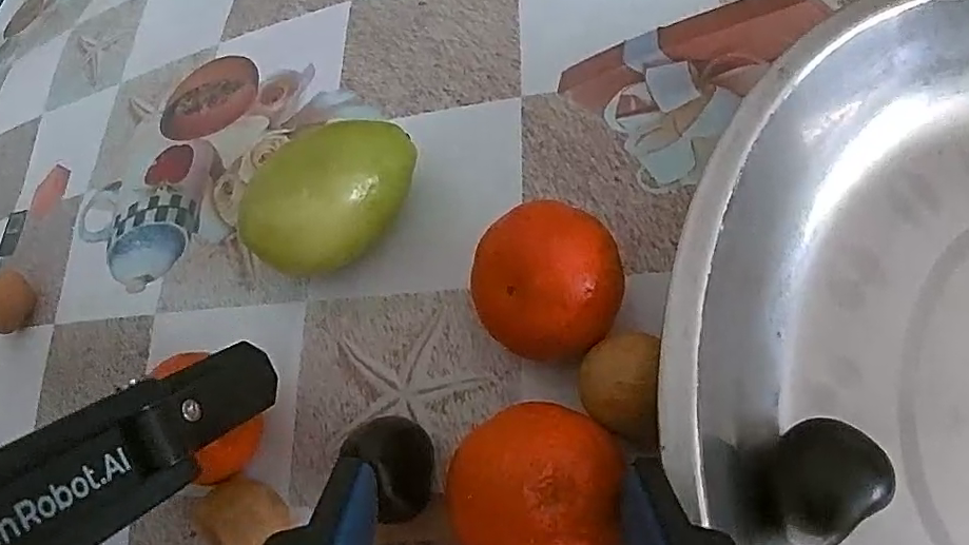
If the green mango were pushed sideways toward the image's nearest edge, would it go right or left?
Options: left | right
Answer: left
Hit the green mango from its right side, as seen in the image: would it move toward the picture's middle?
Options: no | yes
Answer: no
